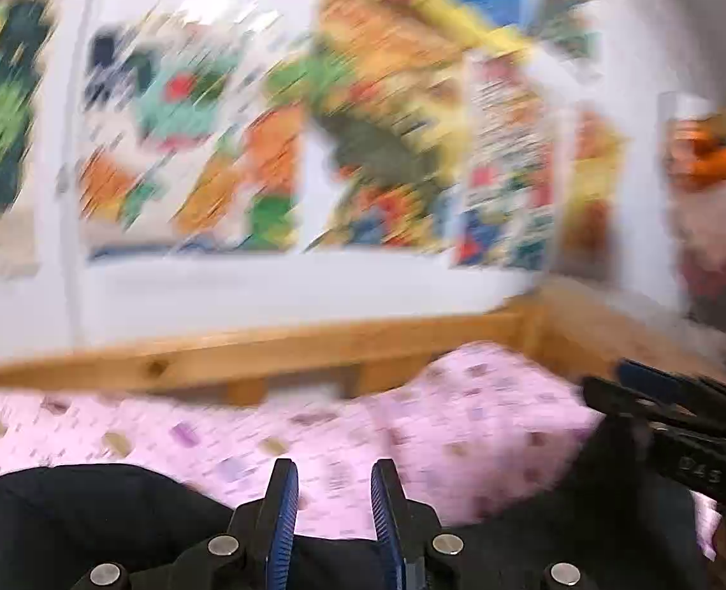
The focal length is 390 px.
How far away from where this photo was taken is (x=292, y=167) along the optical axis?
46.2 cm

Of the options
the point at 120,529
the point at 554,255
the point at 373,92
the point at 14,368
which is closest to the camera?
the point at 120,529

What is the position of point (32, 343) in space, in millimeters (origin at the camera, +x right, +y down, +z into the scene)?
(-394, 38, 352)

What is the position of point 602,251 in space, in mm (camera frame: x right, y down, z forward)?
(601, -134, 870)

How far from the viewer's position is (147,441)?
0.747 feet

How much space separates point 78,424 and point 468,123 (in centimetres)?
61.6

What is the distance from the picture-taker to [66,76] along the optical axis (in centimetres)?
28.5

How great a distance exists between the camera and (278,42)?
1.291 ft

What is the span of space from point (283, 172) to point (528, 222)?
471mm

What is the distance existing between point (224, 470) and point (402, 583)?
0.216m

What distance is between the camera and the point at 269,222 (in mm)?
472

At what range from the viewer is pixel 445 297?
65.6cm

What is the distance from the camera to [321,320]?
553mm

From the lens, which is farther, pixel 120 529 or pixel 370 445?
pixel 370 445

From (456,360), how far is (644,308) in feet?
1.831

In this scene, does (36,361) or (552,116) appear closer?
(36,361)

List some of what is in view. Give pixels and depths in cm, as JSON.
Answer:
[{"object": "wooden bed rail", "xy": [225, 362], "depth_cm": 43.4}, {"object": "pink patterned bedsheet", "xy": [187, 438], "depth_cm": 25.2}, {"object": "large black garment", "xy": [85, 527], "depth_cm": 11.8}]

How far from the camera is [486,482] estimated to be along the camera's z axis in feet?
1.003
